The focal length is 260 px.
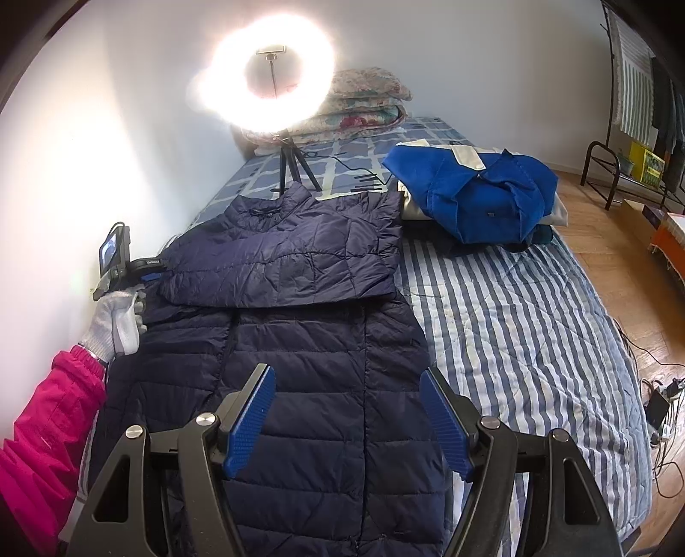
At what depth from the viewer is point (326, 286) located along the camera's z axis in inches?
15.32

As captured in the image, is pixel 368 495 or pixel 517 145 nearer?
pixel 368 495

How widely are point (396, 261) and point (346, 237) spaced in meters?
0.110

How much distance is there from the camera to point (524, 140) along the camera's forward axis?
126.5 cm

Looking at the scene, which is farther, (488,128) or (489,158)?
(488,128)

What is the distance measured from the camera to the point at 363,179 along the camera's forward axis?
0.697 meters

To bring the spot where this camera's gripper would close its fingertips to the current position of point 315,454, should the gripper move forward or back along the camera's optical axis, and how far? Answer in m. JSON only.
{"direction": "forward", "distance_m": 0.110}

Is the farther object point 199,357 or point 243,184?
point 243,184

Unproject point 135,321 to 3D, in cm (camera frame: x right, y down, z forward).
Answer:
(-27.8, 3.4, 26.2)

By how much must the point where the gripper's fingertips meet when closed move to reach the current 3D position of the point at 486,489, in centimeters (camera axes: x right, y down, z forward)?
(3.4, 1.2, -8.4)

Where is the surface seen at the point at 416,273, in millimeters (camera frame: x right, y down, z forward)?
(113, -36, 403)

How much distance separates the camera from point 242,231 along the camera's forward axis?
0.530 m

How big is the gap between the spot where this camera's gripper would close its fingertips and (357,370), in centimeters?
17.7

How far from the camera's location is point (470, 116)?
1.235m

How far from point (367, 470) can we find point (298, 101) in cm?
63.3

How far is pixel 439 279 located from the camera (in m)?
0.387

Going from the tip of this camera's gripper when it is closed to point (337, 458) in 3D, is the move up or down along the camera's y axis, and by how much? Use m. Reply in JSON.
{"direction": "down", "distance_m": 0.131}

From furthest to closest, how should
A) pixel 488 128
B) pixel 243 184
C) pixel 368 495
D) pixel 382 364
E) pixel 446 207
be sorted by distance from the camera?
pixel 488 128 > pixel 243 184 > pixel 446 207 > pixel 382 364 > pixel 368 495

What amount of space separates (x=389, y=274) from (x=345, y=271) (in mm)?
68

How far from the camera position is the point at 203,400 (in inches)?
11.64

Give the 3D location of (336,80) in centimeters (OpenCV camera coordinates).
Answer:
(-3.9, -89.8, 81.6)

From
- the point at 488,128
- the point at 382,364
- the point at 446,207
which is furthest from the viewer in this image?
the point at 488,128

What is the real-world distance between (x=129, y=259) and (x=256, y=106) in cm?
38.1

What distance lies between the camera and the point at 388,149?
33.90 inches

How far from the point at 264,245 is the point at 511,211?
1.486 ft

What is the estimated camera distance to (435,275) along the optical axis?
394mm

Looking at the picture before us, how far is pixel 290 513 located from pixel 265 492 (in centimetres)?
3.8
